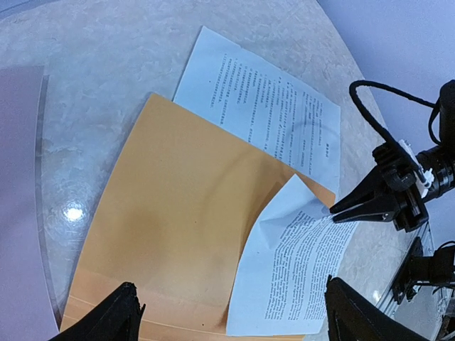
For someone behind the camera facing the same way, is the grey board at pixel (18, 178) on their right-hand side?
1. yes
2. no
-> 2
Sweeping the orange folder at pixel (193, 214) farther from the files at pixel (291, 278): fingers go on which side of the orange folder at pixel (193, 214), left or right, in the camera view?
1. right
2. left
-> 1
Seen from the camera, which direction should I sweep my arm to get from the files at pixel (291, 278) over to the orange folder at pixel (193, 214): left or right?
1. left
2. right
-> 1
